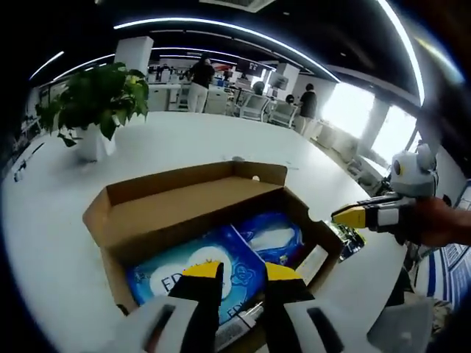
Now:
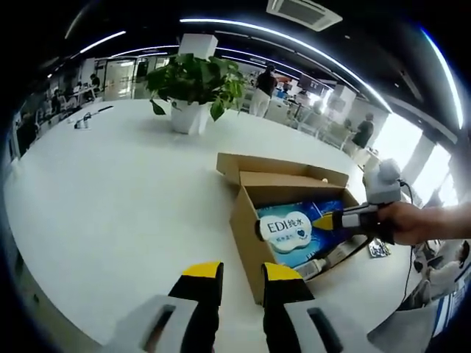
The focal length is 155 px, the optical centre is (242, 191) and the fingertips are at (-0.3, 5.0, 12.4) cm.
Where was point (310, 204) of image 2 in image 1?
[228, 228]
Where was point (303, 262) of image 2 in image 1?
[223, 323]
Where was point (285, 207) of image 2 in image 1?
[185, 247]
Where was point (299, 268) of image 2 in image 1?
[220, 331]
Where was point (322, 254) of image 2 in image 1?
[256, 300]
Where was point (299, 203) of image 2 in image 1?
[207, 234]
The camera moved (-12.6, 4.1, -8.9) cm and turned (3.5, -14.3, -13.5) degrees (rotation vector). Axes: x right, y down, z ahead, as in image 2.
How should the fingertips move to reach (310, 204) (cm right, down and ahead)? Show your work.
In image 1: (228, 228)
Lens distortion: too large to triangulate
Depth by eye ≈ 30.7 cm
Right of the camera ≈ 14.5 cm
Down from the camera ≈ 2.7 cm
Offset = (right, down, depth) - fingertips = (14.5, 2.7, 30.7) - (-0.3, 5.0, 12.4) = (14.8, -2.3, 18.3) cm
Would closing now pinch that exact spot? no
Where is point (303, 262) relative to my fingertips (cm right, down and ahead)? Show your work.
In image 1: (223, 323)
Lens distortion: too large to triangulate
Depth by eye ≈ 22.1 cm
Right of the camera ≈ 10.0 cm
Down from the camera ≈ 11.7 cm
Offset = (right, down, depth) - fingertips = (10.0, 11.7, 22.1) - (-0.3, 5.0, 12.4) = (10.3, 6.7, 9.7) cm
Would closing now pinch that exact spot? no
